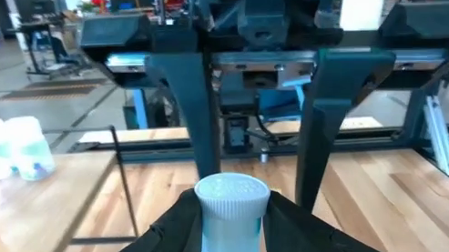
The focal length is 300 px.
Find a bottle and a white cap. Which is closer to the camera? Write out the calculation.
Bottle: at (29, 144), depth ≈ 31.1 cm
White cap: at (231, 193), depth ≈ 9.7 cm
Comparison: 9.7 < 31.1
Answer: white cap
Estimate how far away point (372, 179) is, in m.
0.528
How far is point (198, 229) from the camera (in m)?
0.085
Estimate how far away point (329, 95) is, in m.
0.151
